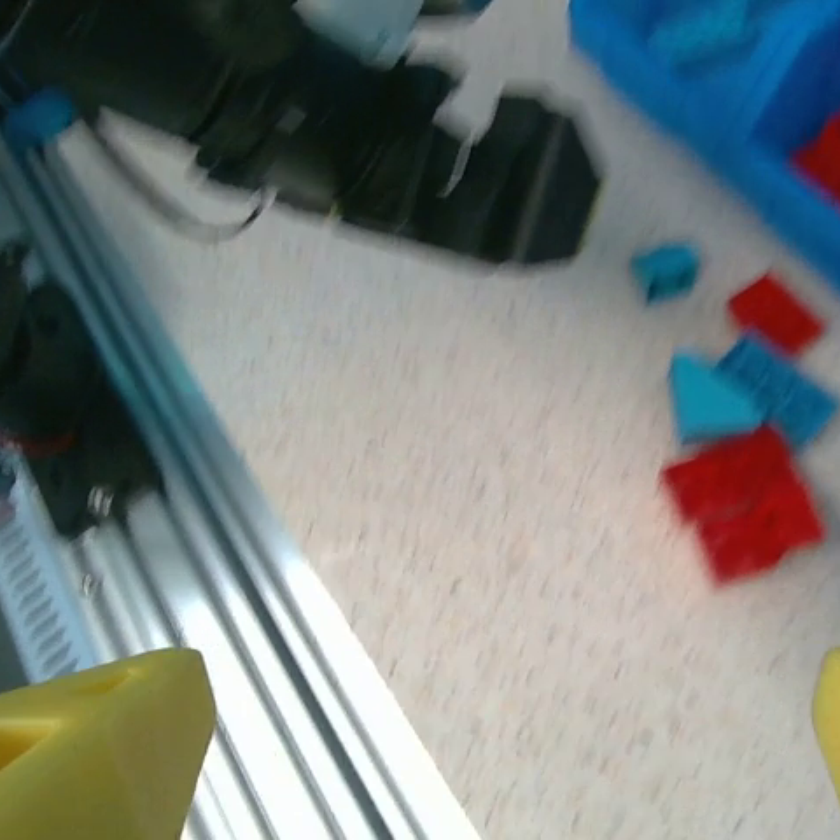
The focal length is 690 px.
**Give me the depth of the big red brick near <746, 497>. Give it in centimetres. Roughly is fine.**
35 centimetres

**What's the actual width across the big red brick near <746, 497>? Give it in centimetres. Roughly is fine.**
6 centimetres

